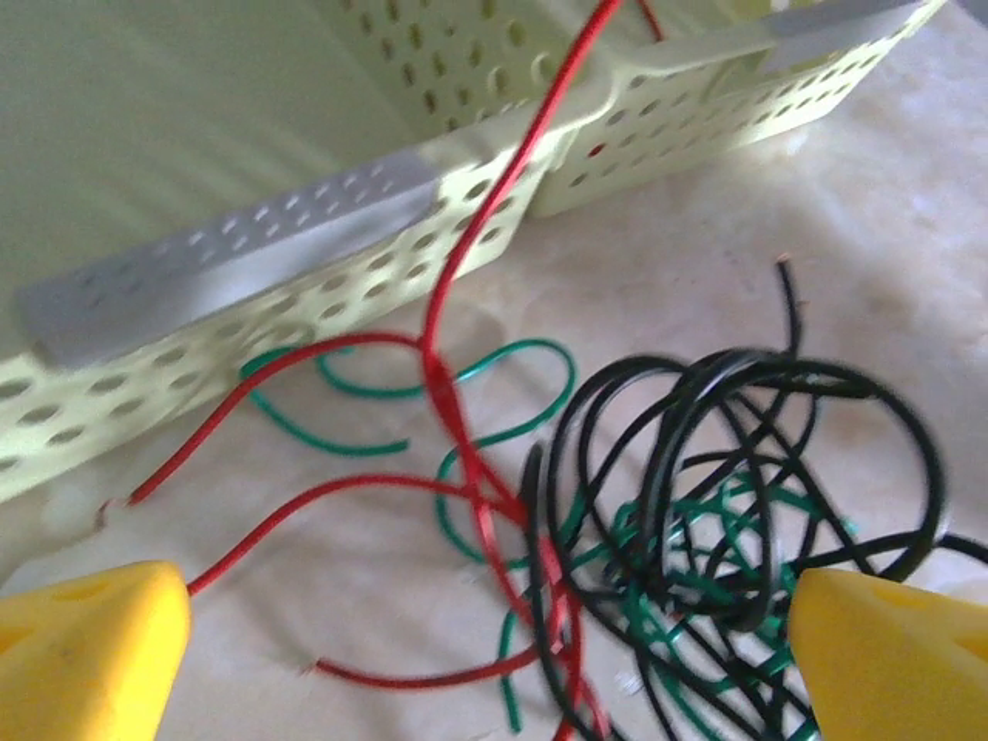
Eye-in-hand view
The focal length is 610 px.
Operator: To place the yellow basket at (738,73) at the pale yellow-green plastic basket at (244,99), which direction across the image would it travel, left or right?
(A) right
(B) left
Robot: (B) left
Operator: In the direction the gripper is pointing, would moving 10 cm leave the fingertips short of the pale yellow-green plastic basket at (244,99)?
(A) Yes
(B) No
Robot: (A) Yes
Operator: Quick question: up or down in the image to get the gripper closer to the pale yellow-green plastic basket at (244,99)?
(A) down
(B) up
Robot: (B) up
